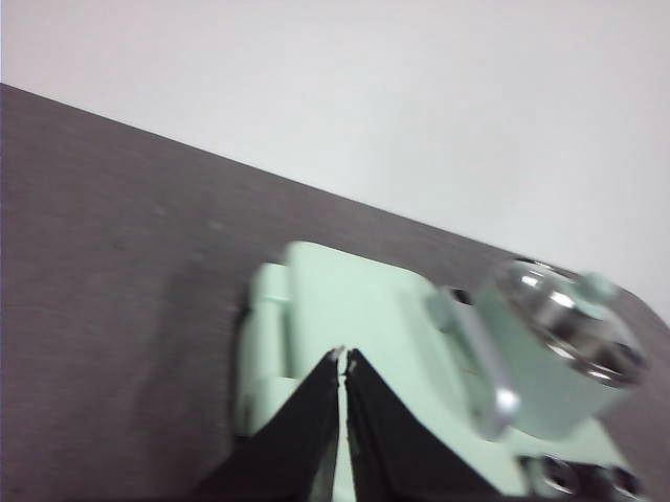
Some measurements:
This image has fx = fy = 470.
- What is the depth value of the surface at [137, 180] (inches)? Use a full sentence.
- From where the picture was taken, the surface at [137, 180] is about 22.3 in away.
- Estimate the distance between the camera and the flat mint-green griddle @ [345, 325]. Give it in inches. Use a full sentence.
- From the viewpoint of this photo, the flat mint-green griddle @ [345, 325] is 14.8 in away.
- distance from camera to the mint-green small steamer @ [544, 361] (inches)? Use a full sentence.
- From where the picture was taken, the mint-green small steamer @ [544, 361] is about 15.3 in away.
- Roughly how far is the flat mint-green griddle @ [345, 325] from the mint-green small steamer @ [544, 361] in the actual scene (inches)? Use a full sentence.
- As the crow flies, the flat mint-green griddle @ [345, 325] to the mint-green small steamer @ [544, 361] is 6.5 in.
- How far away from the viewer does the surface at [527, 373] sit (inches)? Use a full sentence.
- From the viewpoint of this photo, the surface at [527, 373] is 15.8 in away.
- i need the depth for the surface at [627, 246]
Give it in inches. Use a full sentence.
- Relative to the camera, the surface at [627, 246] sits at a depth of 40.0 in.
